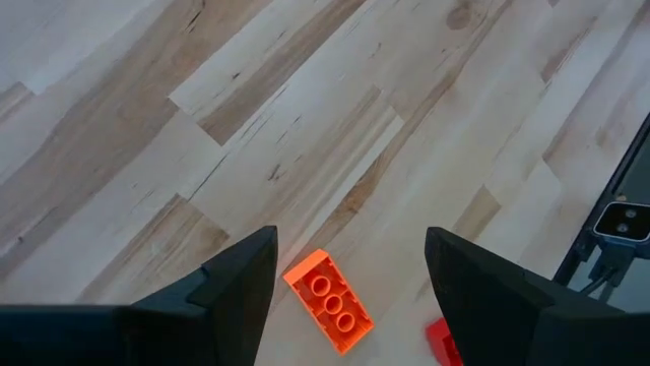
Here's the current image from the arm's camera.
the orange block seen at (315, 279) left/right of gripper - Left.
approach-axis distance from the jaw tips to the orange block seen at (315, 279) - 8.5 cm.
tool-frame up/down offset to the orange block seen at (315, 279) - Down by 7.5 cm.
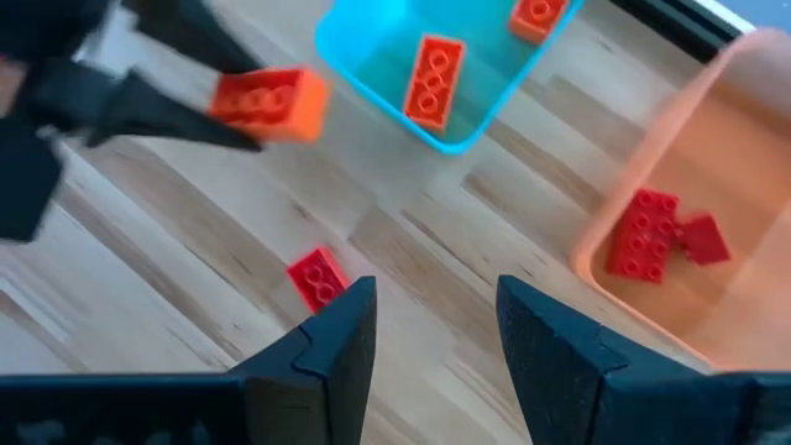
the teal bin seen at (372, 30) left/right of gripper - Left.
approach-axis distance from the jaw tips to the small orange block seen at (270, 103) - 11.1 cm.
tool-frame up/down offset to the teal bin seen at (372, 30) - Up by 8.8 cm.
